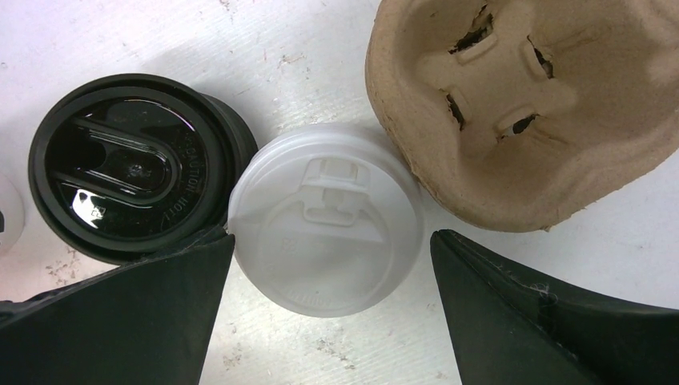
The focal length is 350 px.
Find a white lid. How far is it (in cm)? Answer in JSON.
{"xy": [326, 222], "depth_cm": 14.8}
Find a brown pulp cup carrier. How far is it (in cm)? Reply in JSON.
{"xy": [524, 87], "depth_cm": 15.8}
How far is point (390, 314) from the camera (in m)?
0.215
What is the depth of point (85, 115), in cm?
14.2
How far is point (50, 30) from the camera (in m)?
0.209
